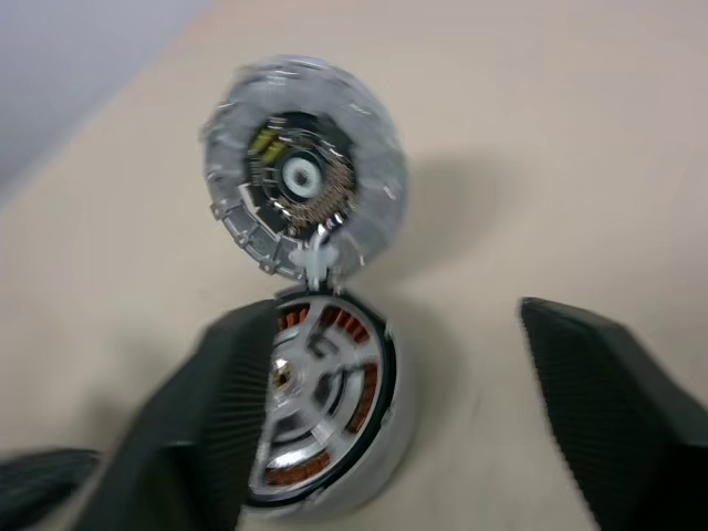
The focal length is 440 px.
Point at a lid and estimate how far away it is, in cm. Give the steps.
Position in the image: (308, 174)
Edge pixels: (228, 93), (384, 249)
Size in the image = √((384 - 228)² + (249 - 93)²) = 221 px
Actual size ≈ 8.7 cm
Depth = focal length · actual size / size in the image = 440 · 8.7 / 221 = 17.3 cm
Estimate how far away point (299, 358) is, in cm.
17.9
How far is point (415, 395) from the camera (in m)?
0.168
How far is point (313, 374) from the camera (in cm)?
17.1
